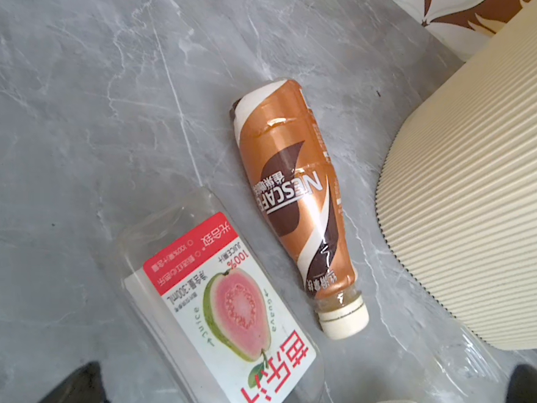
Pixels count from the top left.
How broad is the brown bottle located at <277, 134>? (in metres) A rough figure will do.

0.05m

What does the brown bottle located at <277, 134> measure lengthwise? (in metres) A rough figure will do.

0.16m

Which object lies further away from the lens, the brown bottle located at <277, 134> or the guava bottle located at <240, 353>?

the brown bottle

